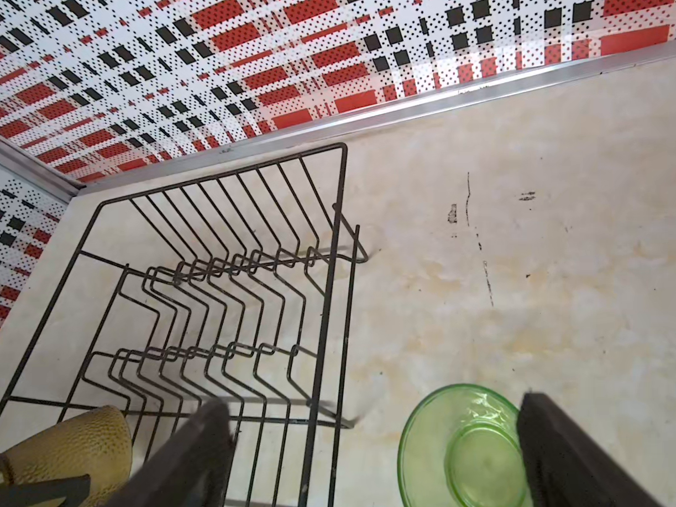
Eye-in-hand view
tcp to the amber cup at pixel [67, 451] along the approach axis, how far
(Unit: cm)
12.5cm.

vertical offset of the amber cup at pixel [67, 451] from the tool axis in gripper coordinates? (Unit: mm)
202mm down.

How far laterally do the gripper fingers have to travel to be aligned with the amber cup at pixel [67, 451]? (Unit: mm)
243mm to the left.

